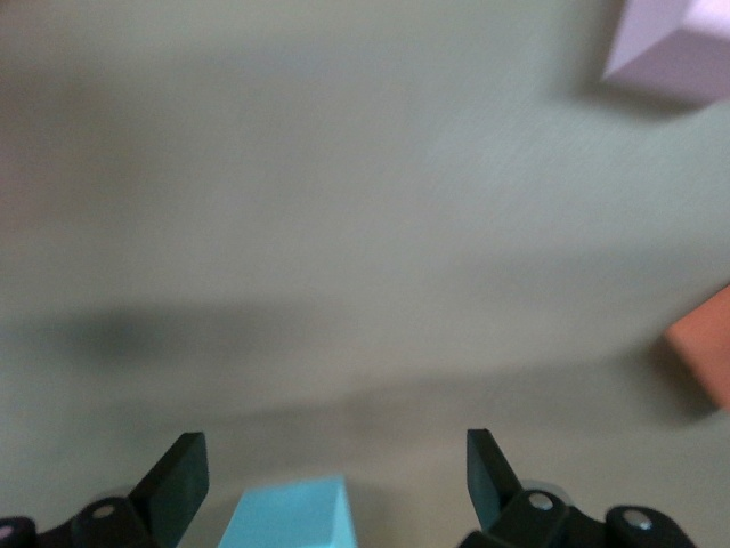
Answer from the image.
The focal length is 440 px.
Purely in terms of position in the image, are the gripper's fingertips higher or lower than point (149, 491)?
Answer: Higher
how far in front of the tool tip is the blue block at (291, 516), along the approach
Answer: 0.054 m
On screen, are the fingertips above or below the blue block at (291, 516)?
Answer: Above
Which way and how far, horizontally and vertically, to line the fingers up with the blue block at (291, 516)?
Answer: Left 0.028 m, down 0.071 m
